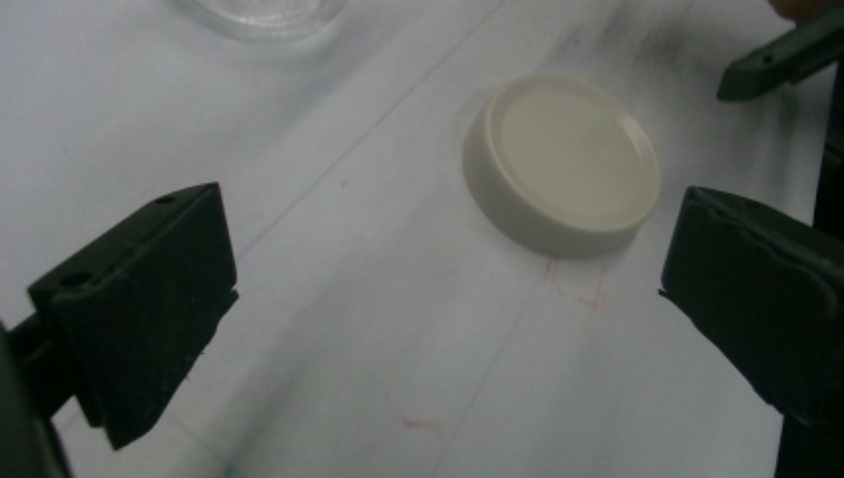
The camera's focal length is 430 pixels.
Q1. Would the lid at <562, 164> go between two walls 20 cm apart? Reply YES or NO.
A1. YES

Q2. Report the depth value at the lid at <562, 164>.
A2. The lid at <562, 164> sits about 17.4 cm away.

